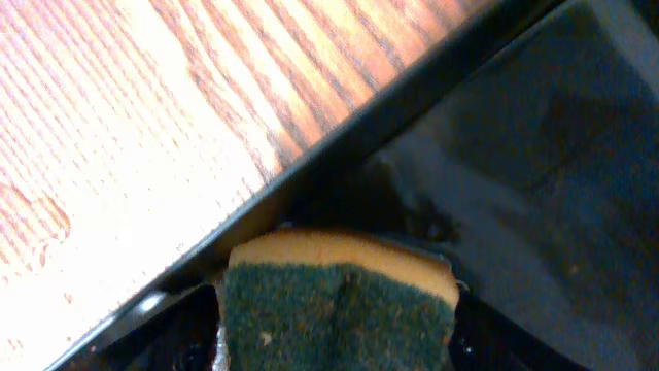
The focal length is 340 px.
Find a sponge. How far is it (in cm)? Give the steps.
Location: (340, 303)
Endpoints: (218, 299), (459, 299)
Span in pixels = 459 − 218 = 241 px
Real span ≈ 5.4 cm
Depth = focal length × real span / span in pixels = 340 × 5.4 / 241 = 7.6 cm
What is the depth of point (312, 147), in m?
0.10
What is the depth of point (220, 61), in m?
0.10
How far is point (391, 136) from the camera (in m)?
0.10
